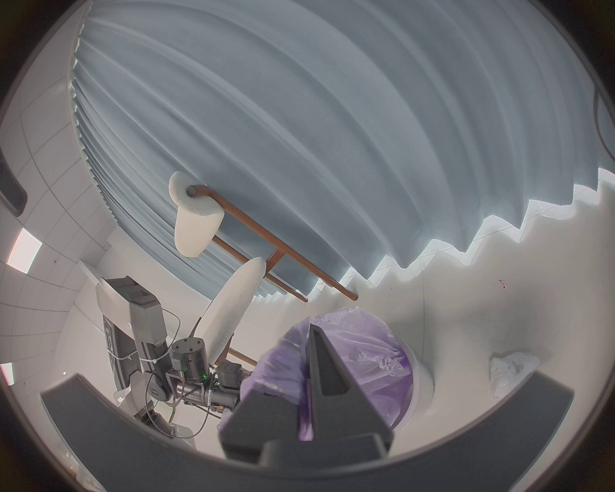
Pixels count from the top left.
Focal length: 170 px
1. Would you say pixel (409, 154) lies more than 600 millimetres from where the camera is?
no
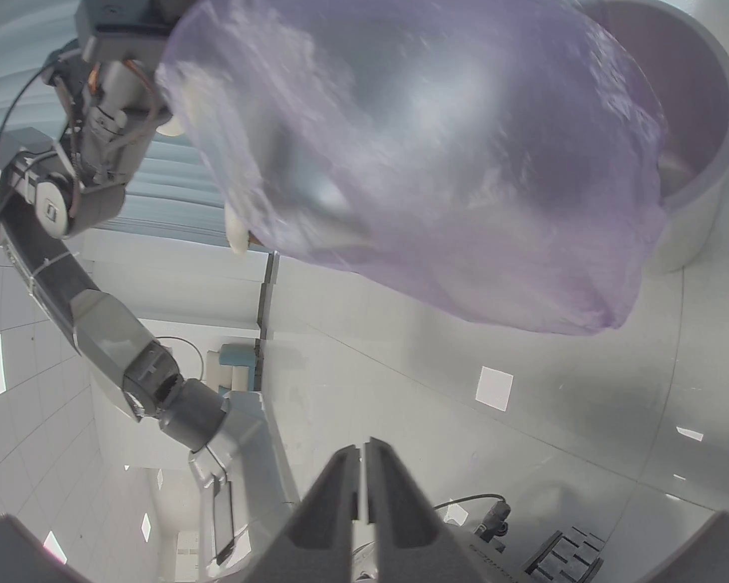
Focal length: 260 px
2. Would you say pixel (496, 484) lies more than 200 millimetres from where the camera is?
yes
